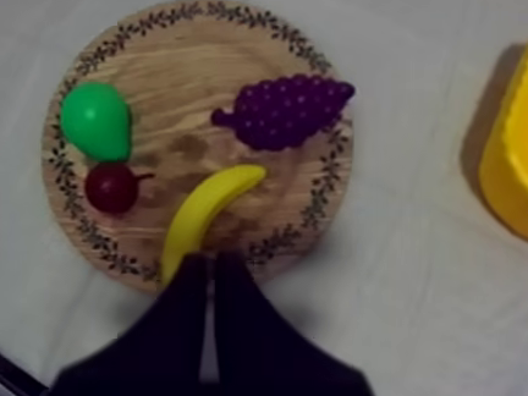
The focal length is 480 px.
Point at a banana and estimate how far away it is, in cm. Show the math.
Pixel: (234, 179)
Endpoints: (161, 258), (245, 165)
Span in pixels = √((245 − 161)² + (258 − 165)²) = 125 px
Real span ≈ 10.7 cm
Distance = focal length × real span / span in pixels = 480 × 10.7 / 125 = 41.1 cm
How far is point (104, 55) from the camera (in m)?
0.472
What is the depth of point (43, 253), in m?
0.432
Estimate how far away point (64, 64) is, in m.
0.479
